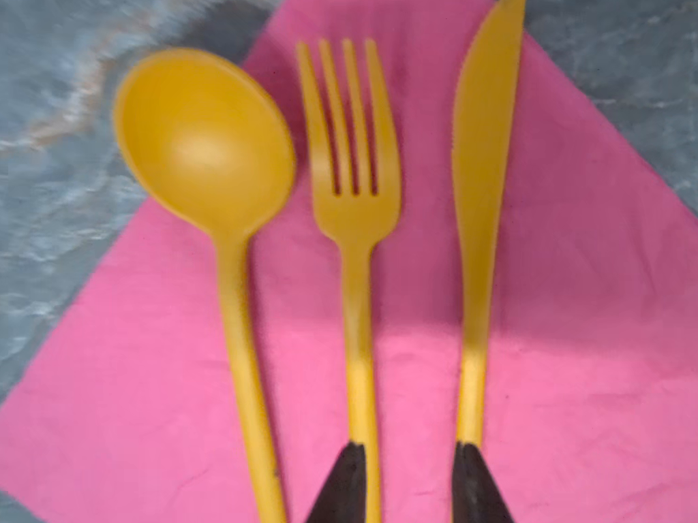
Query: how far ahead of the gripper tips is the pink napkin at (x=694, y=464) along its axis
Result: Counting only the direction the gripper points, the pink napkin at (x=694, y=464) is ahead of the jaw tips by 23 millimetres.
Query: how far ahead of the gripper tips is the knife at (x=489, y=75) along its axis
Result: Counting only the direction the gripper points, the knife at (x=489, y=75) is ahead of the jaw tips by 47 millimetres.
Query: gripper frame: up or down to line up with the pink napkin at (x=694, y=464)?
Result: For pointing at the pink napkin at (x=694, y=464), the required vertical shift in the gripper's own frame is down.
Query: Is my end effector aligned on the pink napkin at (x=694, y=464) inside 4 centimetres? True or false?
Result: false
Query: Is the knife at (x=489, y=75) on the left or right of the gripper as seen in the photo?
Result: Horizontally, the knife at (x=489, y=75) is offset from the gripper to the right.
